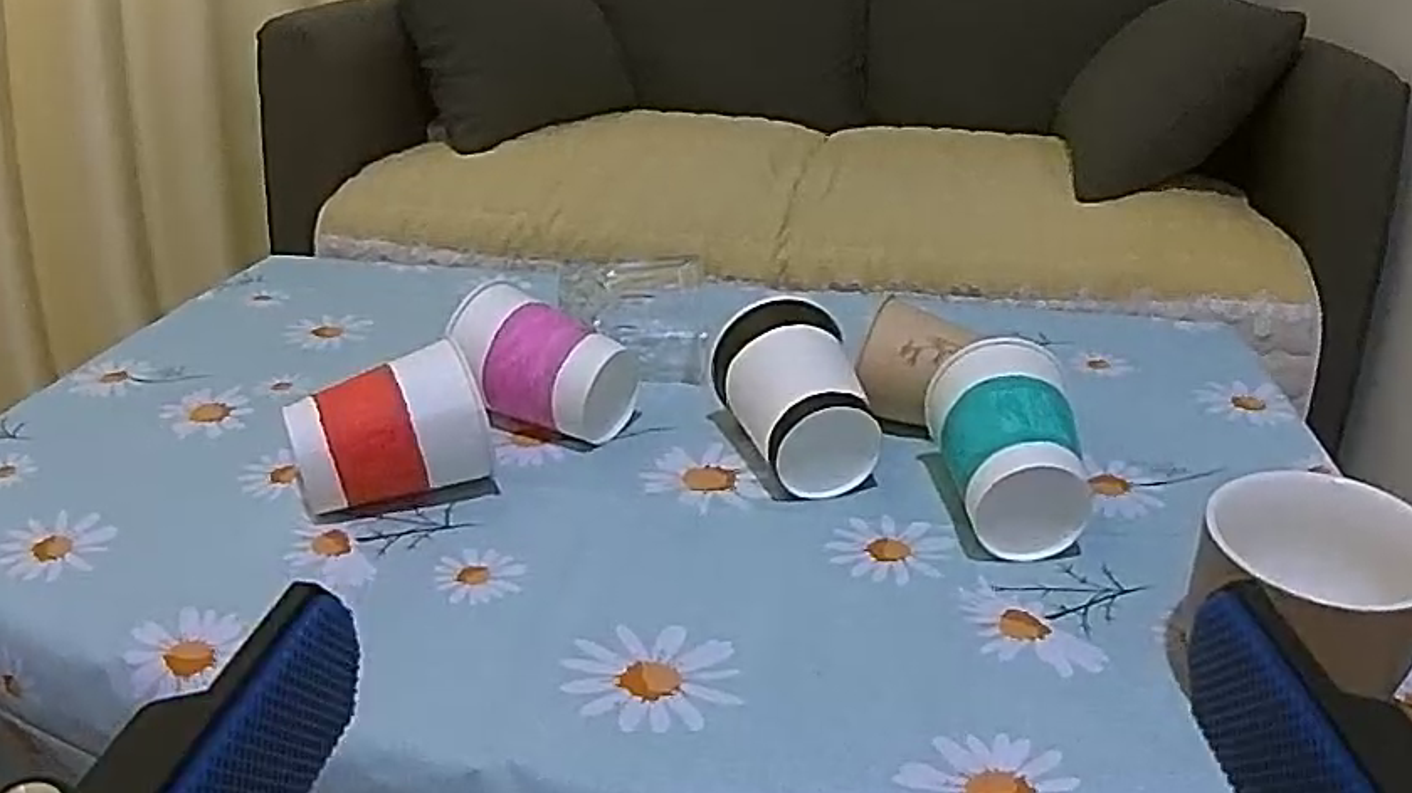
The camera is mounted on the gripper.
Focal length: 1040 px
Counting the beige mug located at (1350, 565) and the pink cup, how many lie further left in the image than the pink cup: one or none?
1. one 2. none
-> 2
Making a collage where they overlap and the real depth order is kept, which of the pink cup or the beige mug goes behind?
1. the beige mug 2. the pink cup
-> 2
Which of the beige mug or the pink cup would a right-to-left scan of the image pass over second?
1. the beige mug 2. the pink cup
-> 2
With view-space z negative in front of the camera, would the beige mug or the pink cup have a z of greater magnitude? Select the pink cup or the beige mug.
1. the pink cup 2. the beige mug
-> 1
